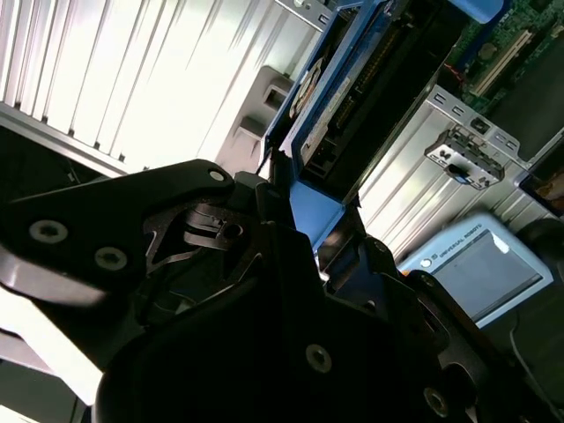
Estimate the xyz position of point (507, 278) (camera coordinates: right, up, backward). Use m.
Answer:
(0.398, -0.120, -0.607)

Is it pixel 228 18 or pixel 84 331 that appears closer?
pixel 84 331

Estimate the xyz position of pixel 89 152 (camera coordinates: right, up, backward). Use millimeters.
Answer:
(-297, 88, -538)

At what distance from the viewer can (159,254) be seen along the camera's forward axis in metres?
0.10

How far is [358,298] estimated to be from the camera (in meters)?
0.11

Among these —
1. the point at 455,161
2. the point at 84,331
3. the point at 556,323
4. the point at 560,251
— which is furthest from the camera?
the point at 556,323

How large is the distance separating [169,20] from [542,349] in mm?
2404

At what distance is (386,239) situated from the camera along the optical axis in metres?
0.60

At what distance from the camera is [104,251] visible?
6.8 cm

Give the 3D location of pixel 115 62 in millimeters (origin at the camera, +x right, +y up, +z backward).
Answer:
(-225, 202, -472)

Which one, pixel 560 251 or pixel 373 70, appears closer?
pixel 373 70

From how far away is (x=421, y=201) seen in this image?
1.859ft

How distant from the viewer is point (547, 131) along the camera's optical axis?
1.149 ft

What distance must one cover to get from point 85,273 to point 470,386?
10.1cm

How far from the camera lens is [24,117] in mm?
512

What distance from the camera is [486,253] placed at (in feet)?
1.89

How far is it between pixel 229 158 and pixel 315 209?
1.352 feet

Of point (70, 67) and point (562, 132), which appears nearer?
point (562, 132)

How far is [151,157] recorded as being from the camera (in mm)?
540

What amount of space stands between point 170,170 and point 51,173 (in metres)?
1.66

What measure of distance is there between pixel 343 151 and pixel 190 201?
0.215 feet

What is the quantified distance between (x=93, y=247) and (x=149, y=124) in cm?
49.2

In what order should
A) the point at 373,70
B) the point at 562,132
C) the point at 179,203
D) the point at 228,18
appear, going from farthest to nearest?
the point at 228,18, the point at 562,132, the point at 373,70, the point at 179,203
